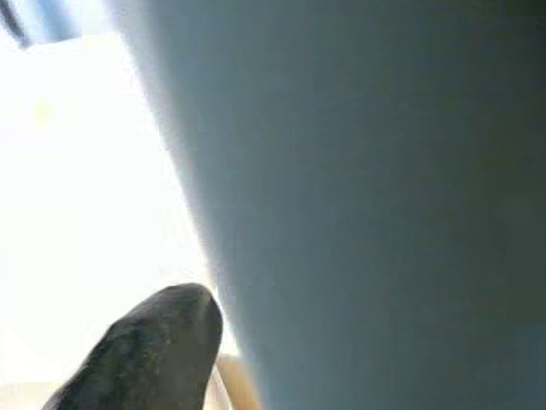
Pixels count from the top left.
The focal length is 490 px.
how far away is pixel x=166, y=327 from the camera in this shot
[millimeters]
76 mm
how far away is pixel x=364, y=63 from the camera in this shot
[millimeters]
62 mm
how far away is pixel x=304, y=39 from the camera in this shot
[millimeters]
76 mm
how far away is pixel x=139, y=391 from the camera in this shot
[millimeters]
66 mm
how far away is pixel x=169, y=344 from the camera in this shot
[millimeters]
74 mm
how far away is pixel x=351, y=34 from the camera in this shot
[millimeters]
62 mm
